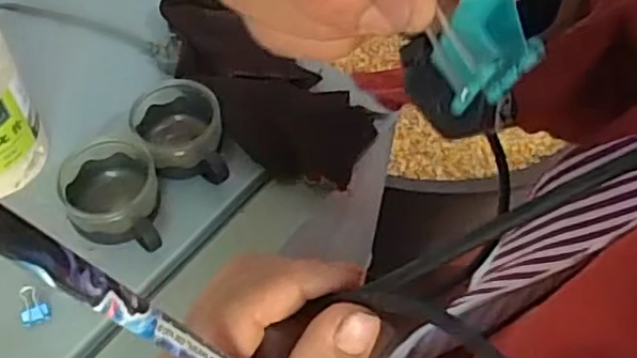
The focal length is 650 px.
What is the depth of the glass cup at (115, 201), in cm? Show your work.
Opposite edges: (109, 137), (109, 245)
True size ≈ 8.5 cm
Size in pixels = 245 − 137 = 108 px
Distance from the camera = focal length × true size / size in pixels = 650 × 8.5 / 108 = 51.2 cm
